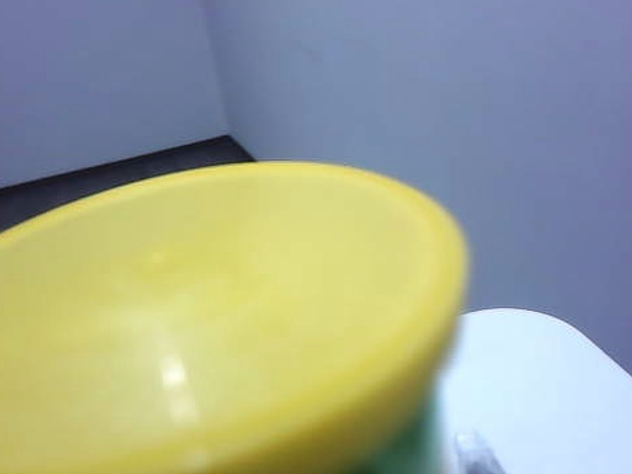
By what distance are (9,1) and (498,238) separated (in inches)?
97.59

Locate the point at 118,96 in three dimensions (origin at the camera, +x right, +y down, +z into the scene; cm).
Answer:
(-97.6, -69.7, 295.7)

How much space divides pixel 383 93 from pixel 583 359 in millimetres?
1050

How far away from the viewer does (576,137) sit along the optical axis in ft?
2.657

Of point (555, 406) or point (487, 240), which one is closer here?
point (555, 406)

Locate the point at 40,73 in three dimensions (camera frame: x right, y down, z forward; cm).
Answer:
(-128.9, -76.4, 278.5)

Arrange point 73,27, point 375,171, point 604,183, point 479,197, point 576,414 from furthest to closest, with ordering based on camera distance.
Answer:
point 73,27, point 375,171, point 479,197, point 604,183, point 576,414

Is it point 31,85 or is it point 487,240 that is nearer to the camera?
point 487,240

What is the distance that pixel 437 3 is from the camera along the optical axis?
40.79 inches

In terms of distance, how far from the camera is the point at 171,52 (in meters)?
2.936

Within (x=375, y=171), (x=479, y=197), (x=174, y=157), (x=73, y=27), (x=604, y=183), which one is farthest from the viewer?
(x=174, y=157)

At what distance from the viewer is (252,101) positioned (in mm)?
2499

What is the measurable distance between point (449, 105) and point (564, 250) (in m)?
0.342

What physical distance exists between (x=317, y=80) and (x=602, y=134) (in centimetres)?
104.9

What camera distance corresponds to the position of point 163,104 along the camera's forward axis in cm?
305.2

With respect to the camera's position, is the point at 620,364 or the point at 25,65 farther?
the point at 25,65

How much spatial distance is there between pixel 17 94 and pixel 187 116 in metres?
0.806

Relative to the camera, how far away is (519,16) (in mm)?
849

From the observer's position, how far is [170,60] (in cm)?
295.2

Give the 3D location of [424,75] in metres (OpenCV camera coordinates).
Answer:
(0.202, -0.304, 1.146)

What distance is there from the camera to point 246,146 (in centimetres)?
297.1

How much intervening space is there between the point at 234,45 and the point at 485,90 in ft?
5.694

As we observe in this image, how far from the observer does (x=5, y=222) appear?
2.776m
